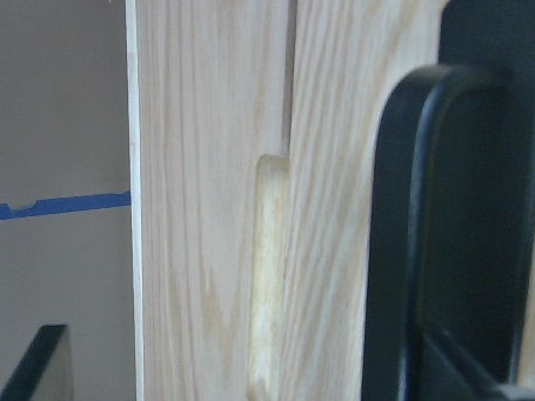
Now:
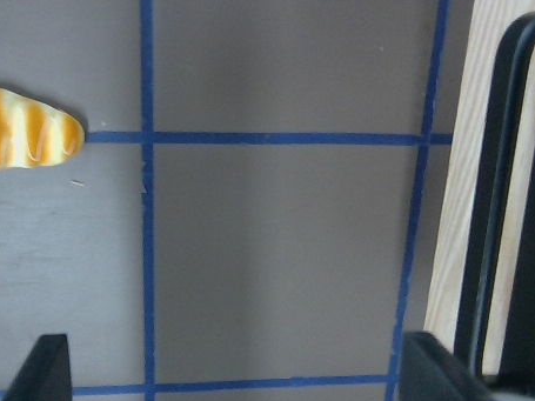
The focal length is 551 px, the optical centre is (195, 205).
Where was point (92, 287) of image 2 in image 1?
out of view
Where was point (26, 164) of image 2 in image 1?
out of view
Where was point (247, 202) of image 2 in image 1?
out of view
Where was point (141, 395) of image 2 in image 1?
out of view
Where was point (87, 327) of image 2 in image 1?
out of view
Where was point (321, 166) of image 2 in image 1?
out of view
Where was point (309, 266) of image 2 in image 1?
out of view
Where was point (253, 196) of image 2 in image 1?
out of view
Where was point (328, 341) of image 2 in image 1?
out of view
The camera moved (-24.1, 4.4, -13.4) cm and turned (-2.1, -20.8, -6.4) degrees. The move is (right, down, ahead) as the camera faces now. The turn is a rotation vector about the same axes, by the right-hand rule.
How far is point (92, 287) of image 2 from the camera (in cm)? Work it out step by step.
Same point in image 1: out of view, so can't triangulate
Estimated depth ~ 48.3 cm
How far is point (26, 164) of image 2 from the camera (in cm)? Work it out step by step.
Same point in image 1: out of view, so can't triangulate
Estimated depth ~ 42.1 cm
